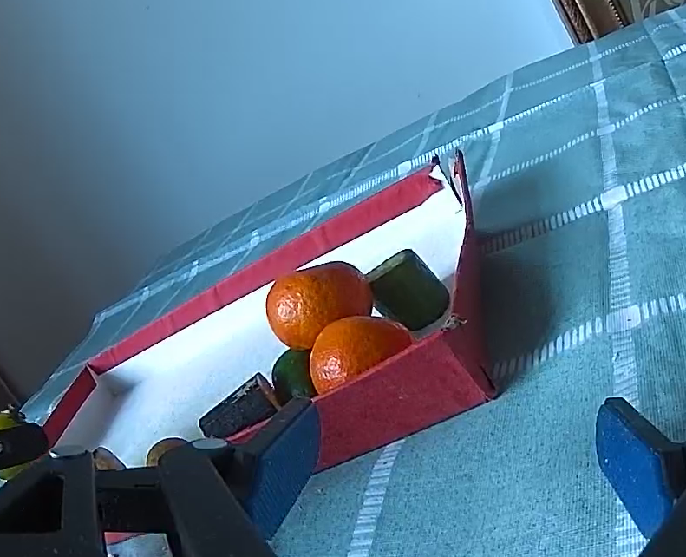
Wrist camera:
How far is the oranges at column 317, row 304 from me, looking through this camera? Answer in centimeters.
Roughly 26.4 cm from the viewpoint.

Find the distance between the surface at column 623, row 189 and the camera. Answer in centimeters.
I'd say 29.4 cm.

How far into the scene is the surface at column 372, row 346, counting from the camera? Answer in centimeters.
Somewhere near 23.2 cm.

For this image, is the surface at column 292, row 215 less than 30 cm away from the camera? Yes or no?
No

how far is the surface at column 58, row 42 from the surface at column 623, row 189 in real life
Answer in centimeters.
That's roughly 94.5 cm.

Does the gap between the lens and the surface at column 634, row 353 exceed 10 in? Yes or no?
No

